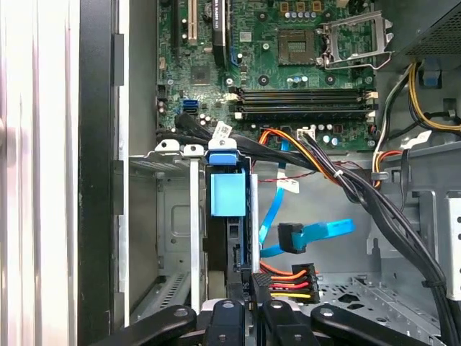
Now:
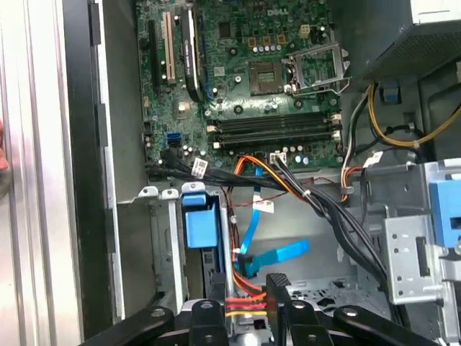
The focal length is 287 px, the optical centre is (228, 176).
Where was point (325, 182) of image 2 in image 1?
[354, 167]
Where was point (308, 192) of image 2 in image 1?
[341, 172]
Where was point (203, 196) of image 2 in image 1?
[234, 155]
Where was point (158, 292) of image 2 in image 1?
[159, 276]
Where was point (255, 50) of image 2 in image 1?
[287, 15]
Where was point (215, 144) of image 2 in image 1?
[237, 114]
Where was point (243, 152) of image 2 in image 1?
[268, 125]
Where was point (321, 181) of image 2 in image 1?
[349, 165]
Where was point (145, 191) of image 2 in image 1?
[164, 145]
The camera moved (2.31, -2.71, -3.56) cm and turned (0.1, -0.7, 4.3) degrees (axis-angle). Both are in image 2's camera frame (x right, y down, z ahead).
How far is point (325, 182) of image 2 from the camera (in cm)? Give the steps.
Same point in image 1: (354, 167)
Lens distortion: small
Corrected for the turn = (354, 167) rotated by (-0.1, 0.7, -4.3) degrees = (357, 158)
Parallax in x = 357 − 325 = 32 px
Pixels from centre = 357 − 228 = 129 px
Depth = (focal length × move right − pixels from centre × move ahead) ÷ parallax = (287 × 2.31 − 129 × (-3.56)) ÷ 32 = (662.97 − (-459.24)) ÷ 32 = 1122.21 ÷ 32 = 35.1 cm
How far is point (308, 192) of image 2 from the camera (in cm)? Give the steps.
Same point in image 1: (341, 172)
Lens distortion: small
Corrected for the turn = (341, 172) rotated by (-0.1, 0.7, -4.3) degrees = (344, 164)
Parallax in x = 344 − 308 = 36 px
Pixels from centre = 344 − 228 = 116 px
Depth = (focal length × move right − pixels from centre × move ahead) ÷ parallax = (287 × 2.31 − 116 × (-3.56)) ÷ 36 = (662.97 − (-412.96)) ÷ 36 = 1075.93 ÷ 36 = 29.9 cm
